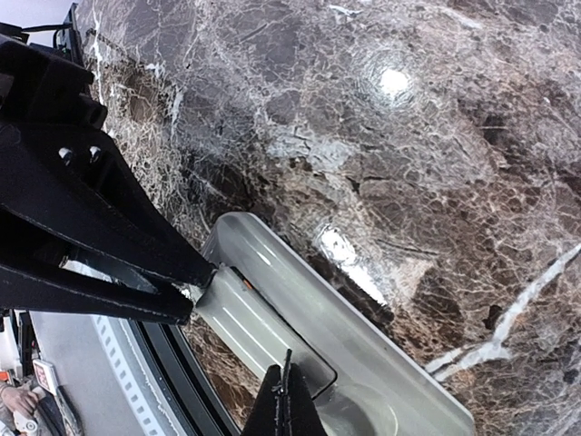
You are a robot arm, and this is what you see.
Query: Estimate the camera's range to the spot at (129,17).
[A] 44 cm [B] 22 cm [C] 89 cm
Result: B
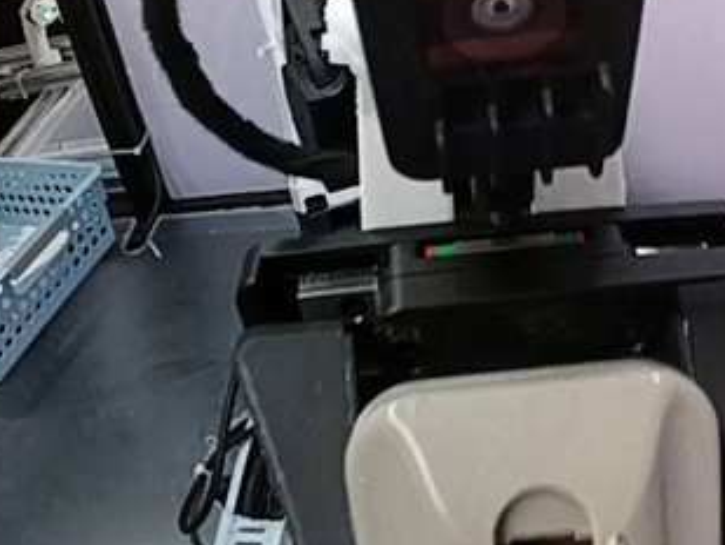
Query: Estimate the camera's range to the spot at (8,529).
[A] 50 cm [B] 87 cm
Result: A
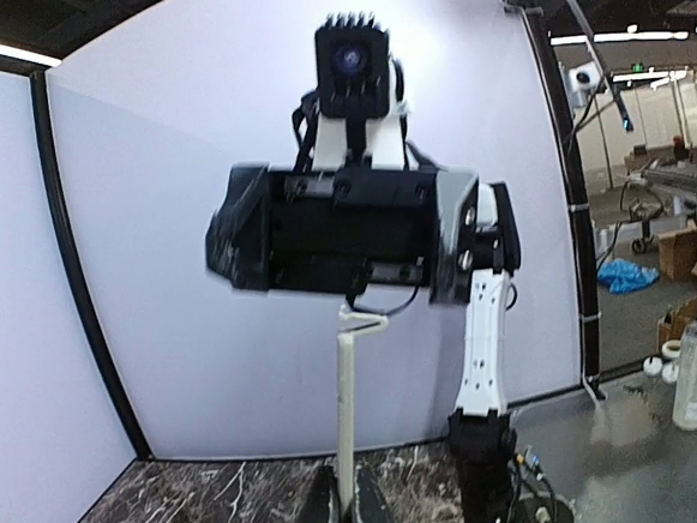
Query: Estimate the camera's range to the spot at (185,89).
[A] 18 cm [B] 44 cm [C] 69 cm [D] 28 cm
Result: C
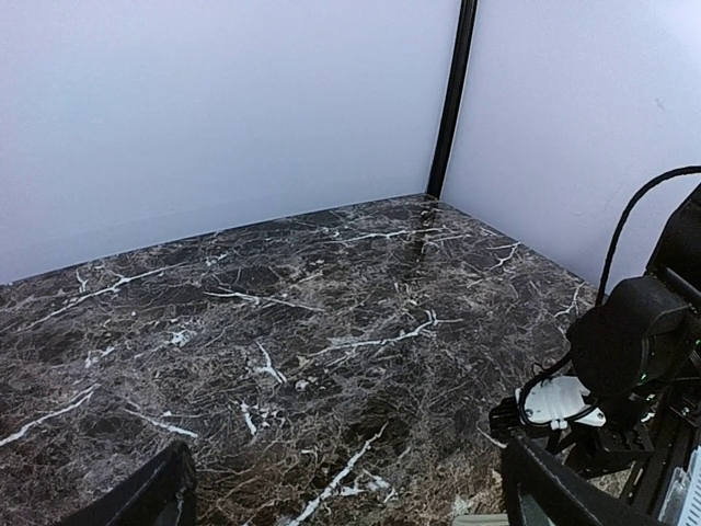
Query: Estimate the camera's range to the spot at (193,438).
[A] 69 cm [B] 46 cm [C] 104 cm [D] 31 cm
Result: D
